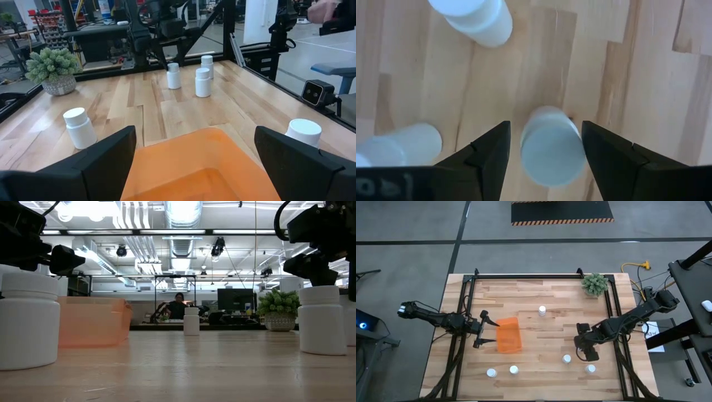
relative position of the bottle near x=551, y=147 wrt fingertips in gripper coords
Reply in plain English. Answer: 0.0 inches to the right, 0.1 inches down and 0.5 inches back to get there.
